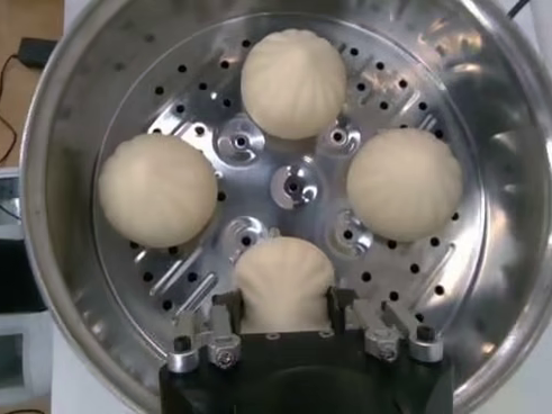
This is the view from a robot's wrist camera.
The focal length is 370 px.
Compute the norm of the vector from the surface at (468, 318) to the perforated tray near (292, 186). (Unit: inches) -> 5.6 inches
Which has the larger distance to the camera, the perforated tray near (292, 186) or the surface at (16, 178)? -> The surface at (16, 178)
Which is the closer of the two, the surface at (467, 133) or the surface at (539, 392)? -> The surface at (467, 133)
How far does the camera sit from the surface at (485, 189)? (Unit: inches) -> 9.6 inches
